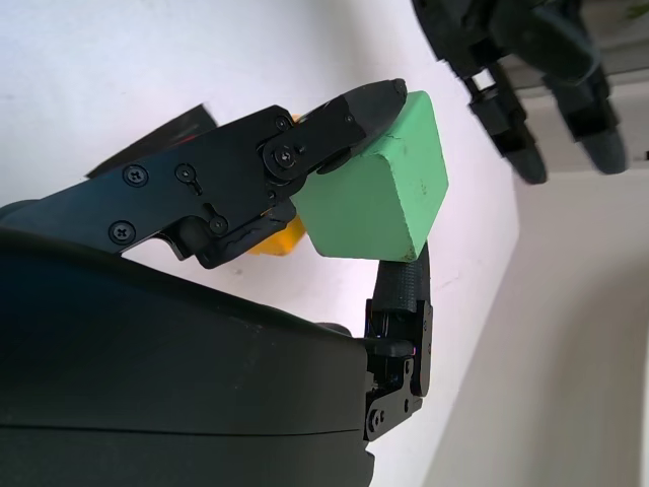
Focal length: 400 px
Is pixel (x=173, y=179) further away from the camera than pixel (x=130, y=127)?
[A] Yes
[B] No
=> [B]
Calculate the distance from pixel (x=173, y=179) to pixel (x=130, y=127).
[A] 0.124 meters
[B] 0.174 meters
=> [B]
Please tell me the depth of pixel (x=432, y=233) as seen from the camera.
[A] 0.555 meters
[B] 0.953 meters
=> [A]
